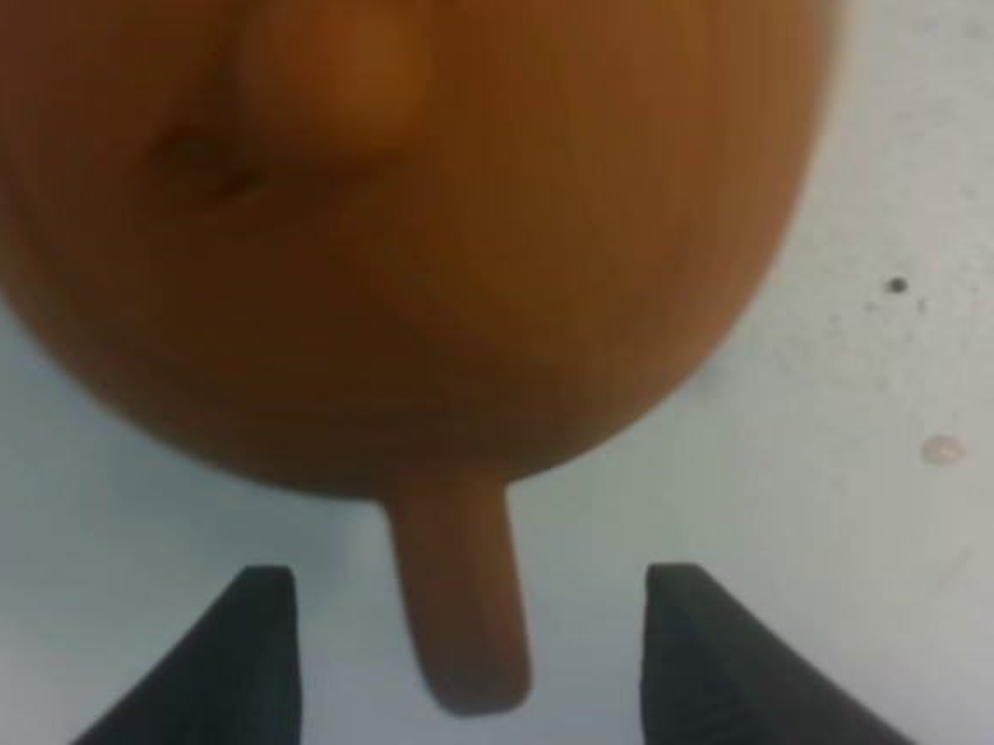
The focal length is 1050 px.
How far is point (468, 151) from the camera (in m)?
0.086
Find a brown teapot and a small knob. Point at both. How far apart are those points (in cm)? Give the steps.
Brown teapot: at (383, 203), depth ≈ 8.6 cm
Small knob: at (333, 56), depth ≈ 8.1 cm
Difference in the image plane ≈ 1.1 cm
Depth difference = 8.6 − 8.1 = 0.5 cm
Distance = √(difference in the image plane² + depth difference²) = √(1.1² + 0.5²) = 1.2 cm
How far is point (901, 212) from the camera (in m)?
0.156
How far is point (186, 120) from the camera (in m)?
0.087
